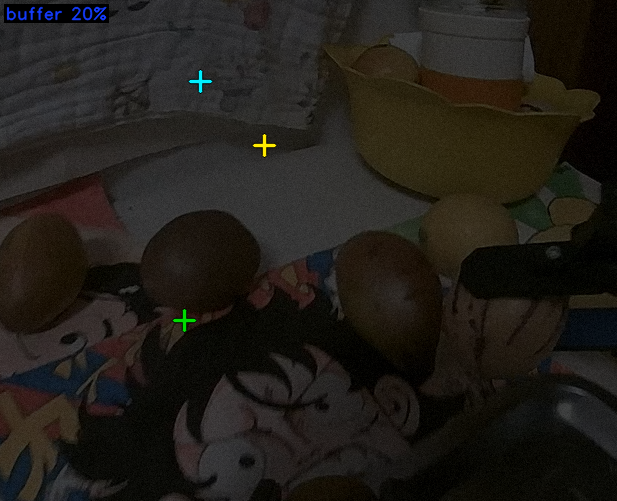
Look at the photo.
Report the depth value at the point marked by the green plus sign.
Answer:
28 cm
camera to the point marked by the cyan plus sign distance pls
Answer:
37 cm
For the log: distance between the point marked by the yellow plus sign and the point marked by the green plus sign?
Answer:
22 cm
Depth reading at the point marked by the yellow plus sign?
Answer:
46 cm
